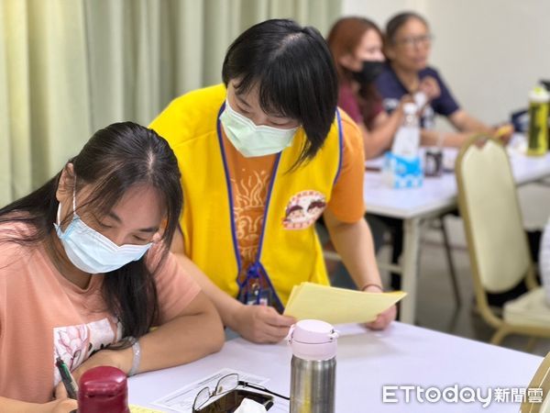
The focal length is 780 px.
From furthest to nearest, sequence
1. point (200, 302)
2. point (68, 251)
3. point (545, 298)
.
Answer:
point (545, 298), point (200, 302), point (68, 251)

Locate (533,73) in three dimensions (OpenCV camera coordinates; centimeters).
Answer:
(152, -78, 462)

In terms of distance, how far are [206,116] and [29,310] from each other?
21.8 inches

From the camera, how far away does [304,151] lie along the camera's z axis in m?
1.58

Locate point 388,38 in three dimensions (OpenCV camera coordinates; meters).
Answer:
(0.60, -0.89, 4.12)

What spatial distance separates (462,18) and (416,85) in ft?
3.27

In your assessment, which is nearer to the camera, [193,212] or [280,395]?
[280,395]

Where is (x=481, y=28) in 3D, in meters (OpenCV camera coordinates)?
(1.26, -1.08, 4.76)

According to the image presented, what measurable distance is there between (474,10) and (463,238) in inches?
55.4

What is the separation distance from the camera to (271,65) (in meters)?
1.41

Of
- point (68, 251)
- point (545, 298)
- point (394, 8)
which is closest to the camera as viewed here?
point (68, 251)

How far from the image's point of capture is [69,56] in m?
2.31

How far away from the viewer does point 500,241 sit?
9.37 ft

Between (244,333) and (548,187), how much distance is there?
3.48 m

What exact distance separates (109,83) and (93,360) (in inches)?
52.4

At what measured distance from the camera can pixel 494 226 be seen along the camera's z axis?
285cm

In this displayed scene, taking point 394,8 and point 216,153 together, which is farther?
point 394,8

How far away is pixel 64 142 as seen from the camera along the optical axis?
232 cm

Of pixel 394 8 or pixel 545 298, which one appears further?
pixel 394 8

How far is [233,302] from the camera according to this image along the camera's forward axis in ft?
5.34

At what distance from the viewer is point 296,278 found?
1799 mm

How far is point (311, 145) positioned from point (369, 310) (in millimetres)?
361

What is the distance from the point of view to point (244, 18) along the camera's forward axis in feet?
10.1
